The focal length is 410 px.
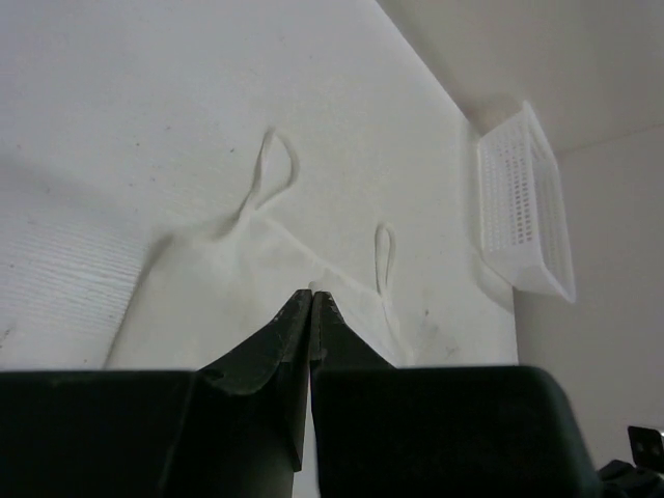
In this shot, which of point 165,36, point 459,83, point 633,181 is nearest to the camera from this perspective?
point 165,36

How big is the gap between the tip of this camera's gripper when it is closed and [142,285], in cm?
15.1

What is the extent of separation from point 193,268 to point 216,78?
15.9 cm

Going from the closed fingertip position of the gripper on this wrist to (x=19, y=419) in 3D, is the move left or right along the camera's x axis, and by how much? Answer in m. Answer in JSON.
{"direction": "left", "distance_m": 0.019}

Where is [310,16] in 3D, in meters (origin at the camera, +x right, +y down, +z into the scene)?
(-0.015, -0.264, 0.443)

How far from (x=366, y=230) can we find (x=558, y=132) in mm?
638

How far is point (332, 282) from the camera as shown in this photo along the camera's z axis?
15.53 inches

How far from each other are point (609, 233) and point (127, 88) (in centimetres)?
88.9

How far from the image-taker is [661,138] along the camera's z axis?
79.3 cm

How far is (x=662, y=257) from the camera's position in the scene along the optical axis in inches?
28.90

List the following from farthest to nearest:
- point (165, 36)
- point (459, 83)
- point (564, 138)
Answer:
point (564, 138), point (459, 83), point (165, 36)

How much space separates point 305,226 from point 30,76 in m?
0.226

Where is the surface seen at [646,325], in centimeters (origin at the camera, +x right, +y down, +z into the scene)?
(57.9, 12.6, 71.7)

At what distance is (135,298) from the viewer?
0.817 feet

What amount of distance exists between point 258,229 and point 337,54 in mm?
266

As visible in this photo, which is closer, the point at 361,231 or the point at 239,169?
the point at 239,169

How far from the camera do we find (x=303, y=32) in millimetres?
428

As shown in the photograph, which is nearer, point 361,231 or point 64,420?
point 64,420

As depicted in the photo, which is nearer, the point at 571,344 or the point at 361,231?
the point at 361,231

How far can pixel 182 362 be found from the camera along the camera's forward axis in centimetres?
26.5

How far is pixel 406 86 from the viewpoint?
603 millimetres

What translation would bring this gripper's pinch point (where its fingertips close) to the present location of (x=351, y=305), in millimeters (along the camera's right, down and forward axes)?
(32, 35, 261)

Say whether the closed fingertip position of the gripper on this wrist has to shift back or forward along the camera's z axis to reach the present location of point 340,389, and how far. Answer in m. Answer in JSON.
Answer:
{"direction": "back", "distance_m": 0.117}

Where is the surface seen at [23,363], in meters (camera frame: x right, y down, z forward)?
(-0.151, 0.055, 0.201)

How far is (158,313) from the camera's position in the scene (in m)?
0.258

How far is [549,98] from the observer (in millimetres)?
760

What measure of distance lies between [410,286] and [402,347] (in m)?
0.080
